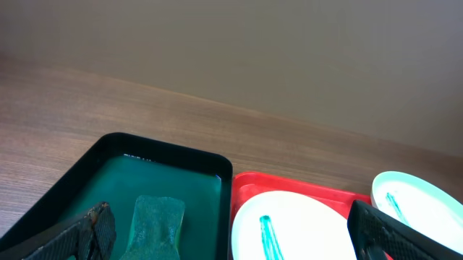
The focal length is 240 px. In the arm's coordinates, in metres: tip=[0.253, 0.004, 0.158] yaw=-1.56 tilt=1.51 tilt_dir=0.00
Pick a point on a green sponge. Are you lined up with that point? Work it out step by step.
Green sponge: pixel (158, 214)
Going straight down, the gripper lands: below the image
Gap right in the image ≈ -0.045 m
Gap up in the image ≈ 0.105 m
Image right, in the arm's axes = (cos(yaw), sin(yaw)) = (cos(-1.56), sin(-1.56)) = (0.011, -1.000)
Image up, in the arm's axes = (-sin(yaw), cos(yaw)) = (1.000, 0.011)
Move = gap right * image right + gap up * image up = -0.045 * (0.011, -1.000) + 0.105 * (1.000, 0.011) = (0.105, 0.046) m
Goal = tip + move = (0.253, 0.004) + (0.105, 0.046) = (0.358, 0.050) m
Distance to move = sqrt(0.105^2 + 0.046^2) = 0.115 m
Lined up (within 0.02 m)? 0.115 >= 0.02, so no
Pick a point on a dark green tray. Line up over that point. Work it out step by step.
Dark green tray: pixel (132, 166)
Going straight down, the gripper lands: below the image
Gap right in the image ≈ -0.105 m
Gap up in the image ≈ 0.198 m
Image right, in the arm's axes = (cos(yaw), sin(yaw)) = (cos(-1.56), sin(-1.56)) = (0.011, -1.000)
Image up, in the arm's axes = (-sin(yaw), cos(yaw)) = (1.000, 0.011)
Move = gap right * image right + gap up * image up = -0.105 * (0.011, -1.000) + 0.198 * (1.000, 0.011) = (0.197, 0.107) m
Goal = tip + move = (0.253, 0.004) + (0.197, 0.107) = (0.450, 0.111) m
Distance to move = sqrt(0.197^2 + 0.107^2) = 0.224 m
Lined up to begin with (within 0.02 m)? 0.224 >= 0.02, so no
